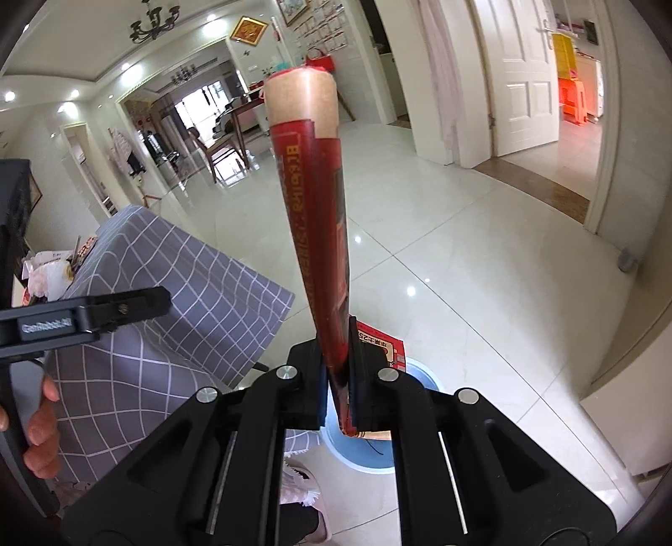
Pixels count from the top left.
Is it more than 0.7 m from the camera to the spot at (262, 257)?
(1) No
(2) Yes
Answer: (2)
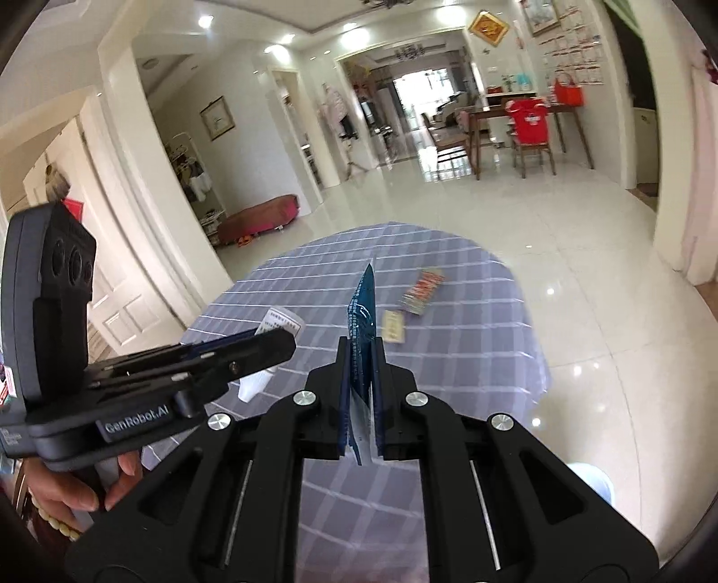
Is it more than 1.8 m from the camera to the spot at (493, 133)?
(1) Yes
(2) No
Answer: (1)
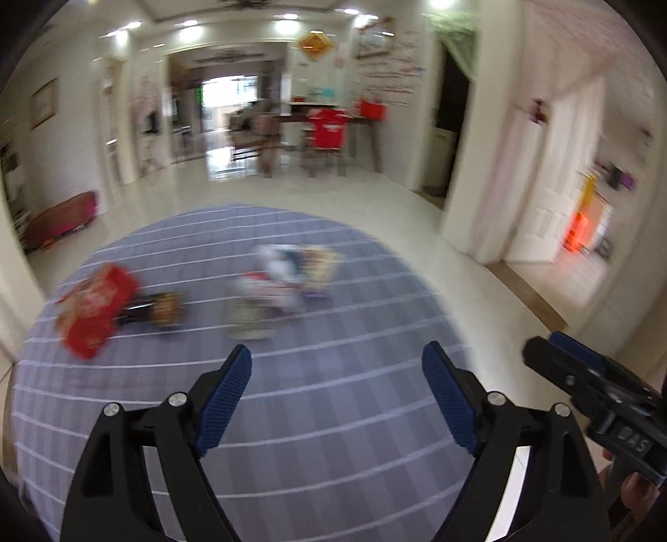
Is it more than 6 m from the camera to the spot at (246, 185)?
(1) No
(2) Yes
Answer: (1)
